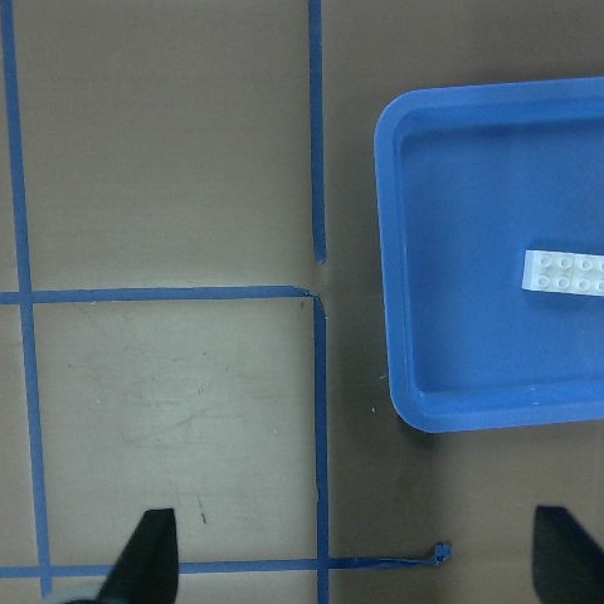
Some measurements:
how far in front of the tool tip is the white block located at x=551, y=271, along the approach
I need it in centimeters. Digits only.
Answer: 31.4
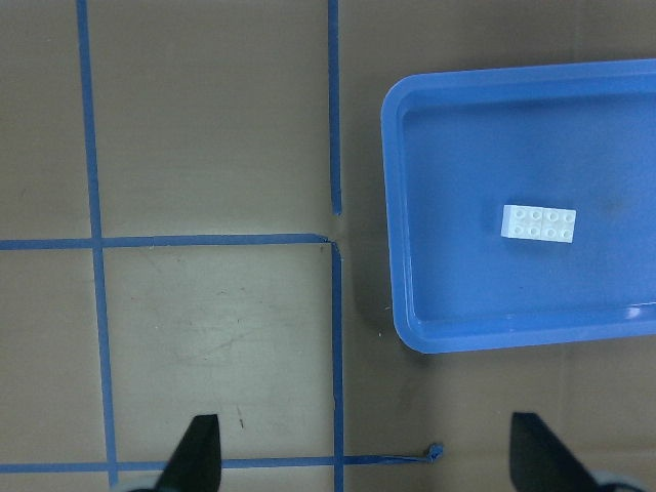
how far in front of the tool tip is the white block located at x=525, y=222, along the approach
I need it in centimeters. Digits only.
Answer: 31.3
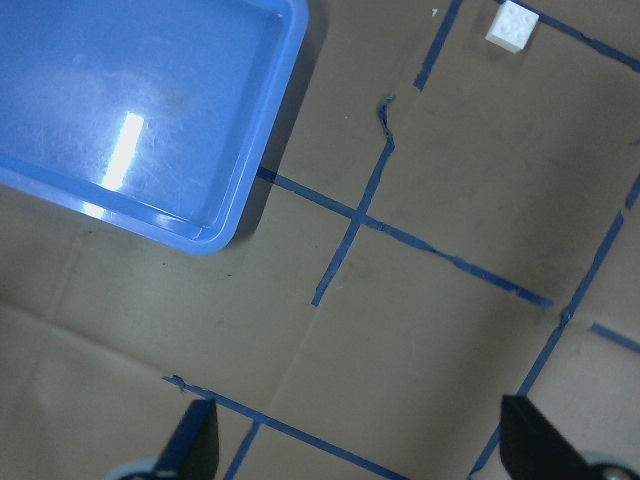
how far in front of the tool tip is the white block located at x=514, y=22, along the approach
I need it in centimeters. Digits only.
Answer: 28.1
